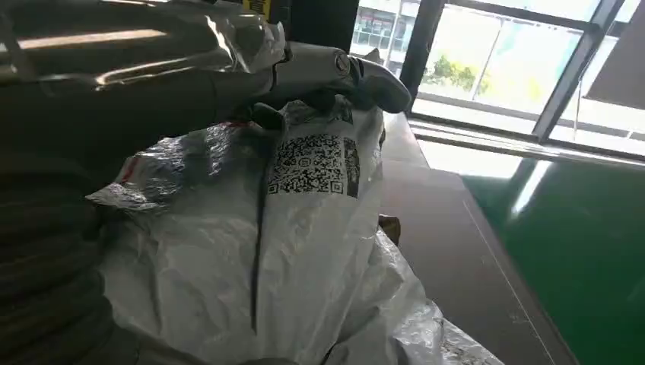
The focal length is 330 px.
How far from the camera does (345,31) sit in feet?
1.016

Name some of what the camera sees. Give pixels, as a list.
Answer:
- parcel [304, 251]
